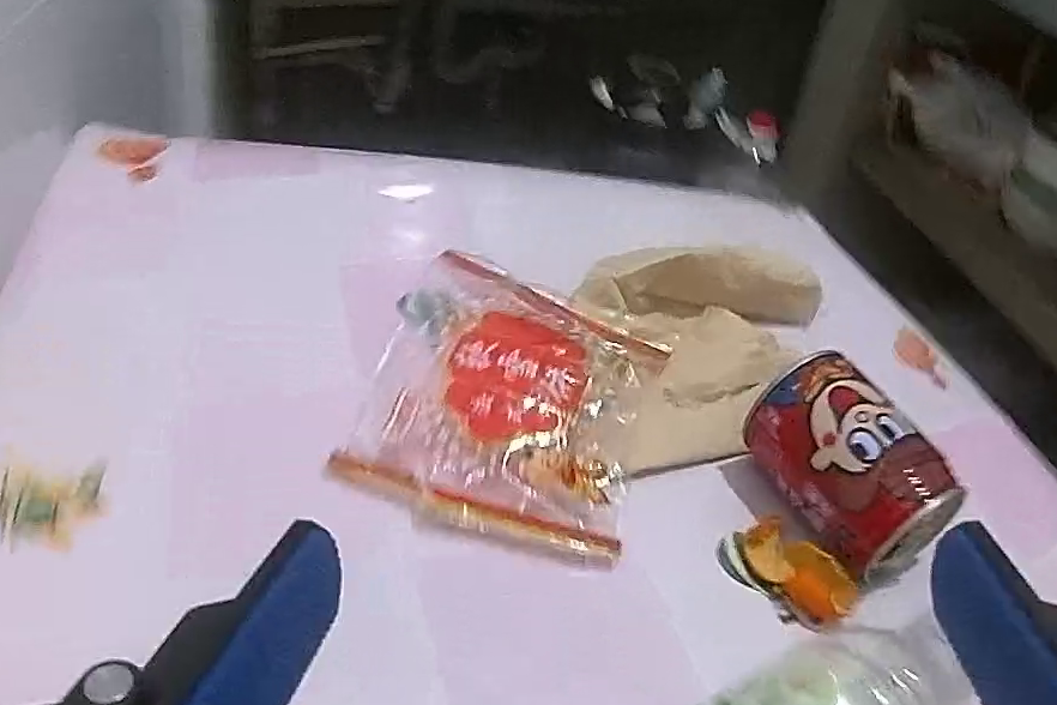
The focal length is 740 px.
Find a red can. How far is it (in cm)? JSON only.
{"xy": [869, 484], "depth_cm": 28.7}
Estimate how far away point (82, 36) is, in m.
0.480
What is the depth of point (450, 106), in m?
1.470
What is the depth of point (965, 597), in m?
0.088
